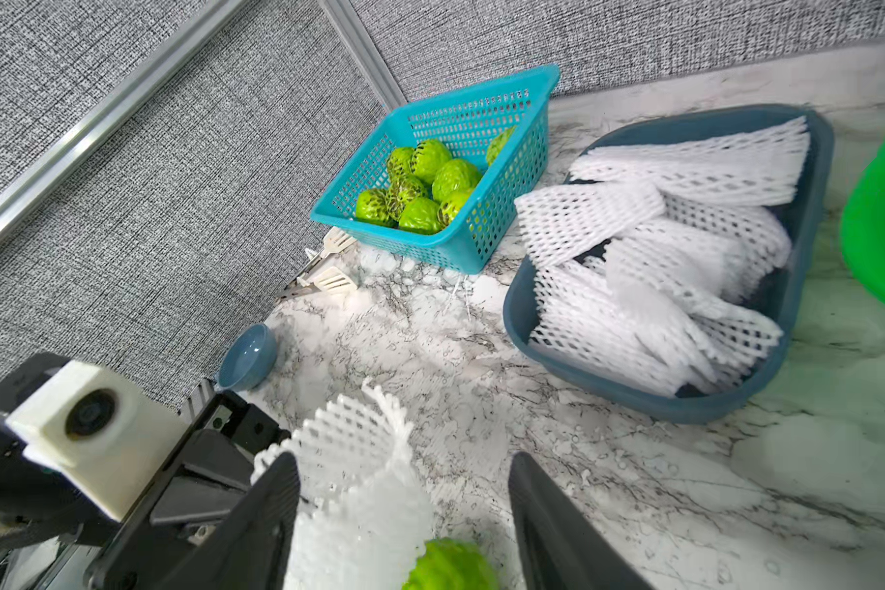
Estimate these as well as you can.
With respect to the gripper, is the apple near (x=450, y=564) located on the left or on the right? Answer: right
To aim the TCP right at the apple near (x=450, y=564), is that up or down in the image? Answer: down
